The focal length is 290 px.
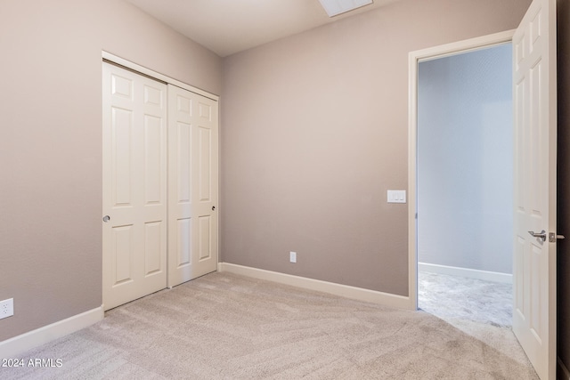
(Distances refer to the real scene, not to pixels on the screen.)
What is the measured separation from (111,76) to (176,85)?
0.74m

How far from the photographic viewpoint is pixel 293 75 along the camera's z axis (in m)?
3.35

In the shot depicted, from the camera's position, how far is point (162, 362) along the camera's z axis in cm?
190

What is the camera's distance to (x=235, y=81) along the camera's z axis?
3.82 metres

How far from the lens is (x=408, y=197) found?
106 inches

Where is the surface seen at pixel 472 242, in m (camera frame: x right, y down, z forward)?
(2.38, 0.67, 3.65)

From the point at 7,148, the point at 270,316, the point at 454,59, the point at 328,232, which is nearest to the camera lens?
the point at 7,148

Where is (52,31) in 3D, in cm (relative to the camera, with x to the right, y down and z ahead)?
(-177, -121, 219)

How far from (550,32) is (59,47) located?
3291 millimetres

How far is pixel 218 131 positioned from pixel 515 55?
3.18m

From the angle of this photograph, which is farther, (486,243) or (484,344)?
(486,243)

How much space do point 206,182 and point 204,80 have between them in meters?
1.30

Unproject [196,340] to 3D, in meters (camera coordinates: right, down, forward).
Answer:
(-0.67, 1.14, 2.17)

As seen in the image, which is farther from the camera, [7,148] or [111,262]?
[111,262]

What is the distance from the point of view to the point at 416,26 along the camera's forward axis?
2656 mm

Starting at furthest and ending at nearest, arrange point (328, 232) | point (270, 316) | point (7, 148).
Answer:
point (328, 232) > point (270, 316) > point (7, 148)

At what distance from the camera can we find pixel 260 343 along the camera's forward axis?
2.11 metres

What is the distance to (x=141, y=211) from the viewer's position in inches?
116

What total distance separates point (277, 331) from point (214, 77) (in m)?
3.14

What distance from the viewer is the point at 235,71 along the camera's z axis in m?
3.82

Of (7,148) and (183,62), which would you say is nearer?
(7,148)

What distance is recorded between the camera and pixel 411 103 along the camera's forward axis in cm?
267

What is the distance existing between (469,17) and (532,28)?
72 cm
